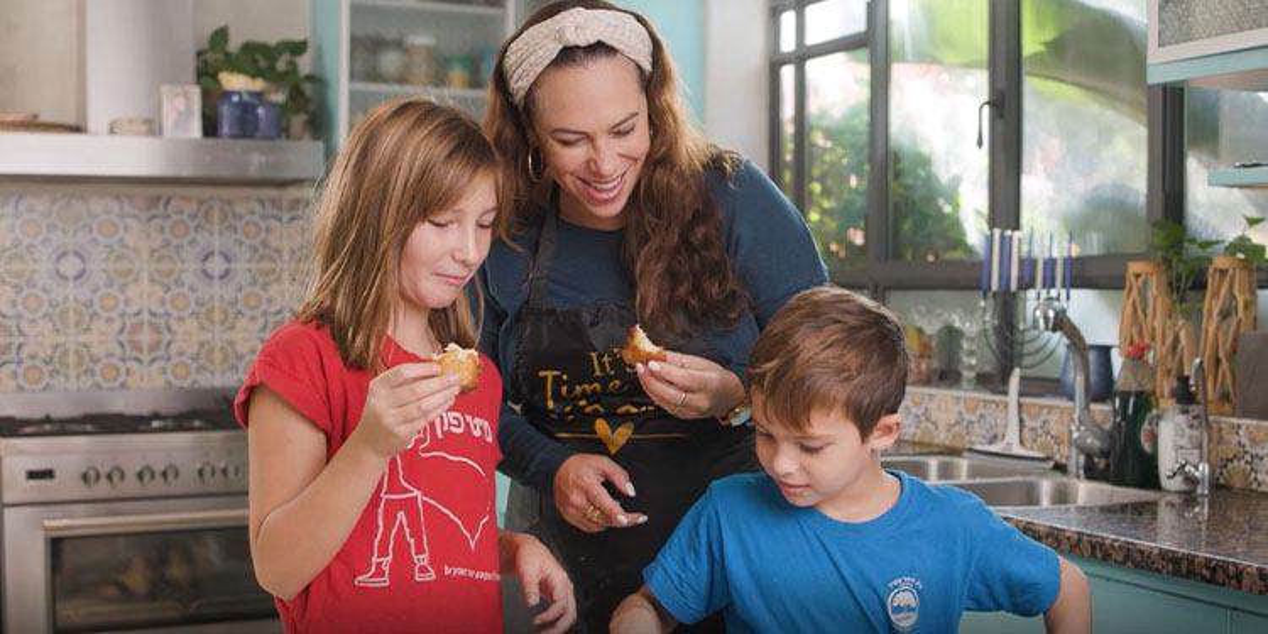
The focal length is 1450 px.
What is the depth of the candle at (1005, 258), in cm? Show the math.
Opposite edges: (1008, 232), (1005, 291)
Real span: about 14.0 cm
Span in the image = sqrt((1008 - 1005)^2 + (291 - 232)^2) = 59 px
Depth = focal length * real span / span in the image = 1450 * 14.0 / 59 = 344.1 cm
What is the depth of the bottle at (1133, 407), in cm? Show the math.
Opposite edges: (1133, 343), (1133, 487)
Real span: about 28.4 cm
Span in the image = 487 - 343 = 144 px
Depth = focal length * real span / span in the image = 1450 * 28.4 / 144 = 286.0 cm
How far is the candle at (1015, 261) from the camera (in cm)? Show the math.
Opposite edges: (1016, 230), (1013, 291)
Real span: about 14.4 cm
Span in the image = sqrt((1016 - 1013)^2 + (291 - 230)^2) = 61 px
Depth = focal length * real span / span in the image = 1450 * 14.4 / 61 = 342.3 cm
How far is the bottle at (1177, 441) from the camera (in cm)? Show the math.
Opposite edges: (1180, 376), (1179, 493)
Real span: about 22.1 cm
Span in the image = sqrt((1180 - 1179)^2 + (493 - 376)^2) = 117 px
Depth = focal length * real span / span in the image = 1450 * 22.1 / 117 = 273.9 cm
